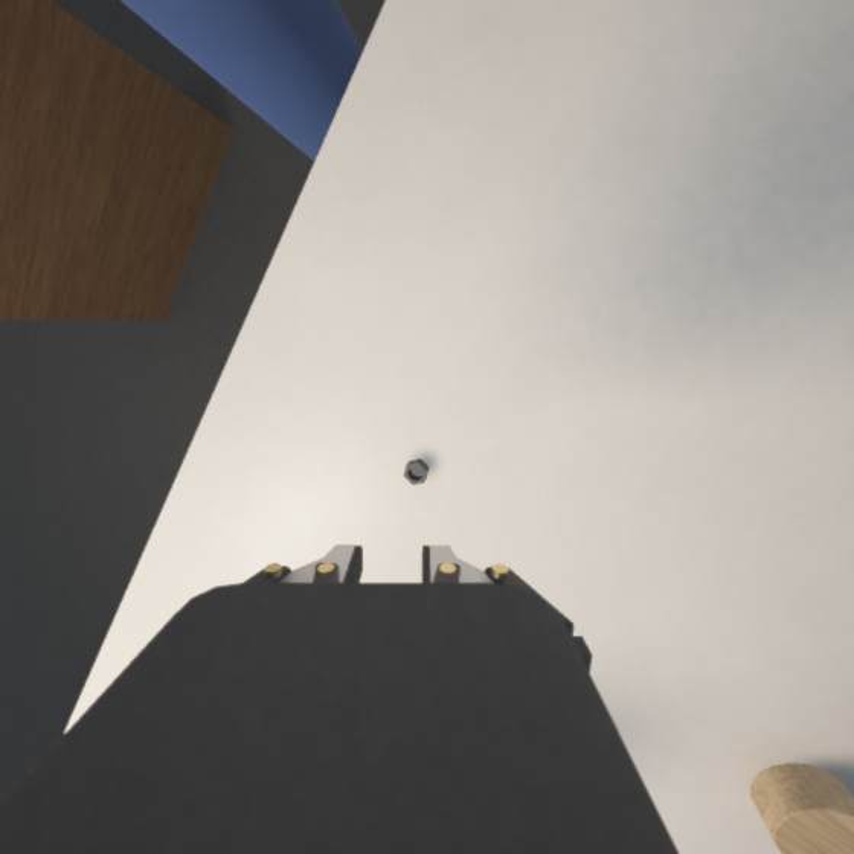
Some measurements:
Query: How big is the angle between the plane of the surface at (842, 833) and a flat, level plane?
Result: 0°.
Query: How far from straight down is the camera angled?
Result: 20°.
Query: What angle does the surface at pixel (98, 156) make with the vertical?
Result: 0°.
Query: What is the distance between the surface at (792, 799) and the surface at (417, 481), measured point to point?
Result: 272 mm.
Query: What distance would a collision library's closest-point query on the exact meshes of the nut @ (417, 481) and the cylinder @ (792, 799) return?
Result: 268 mm.
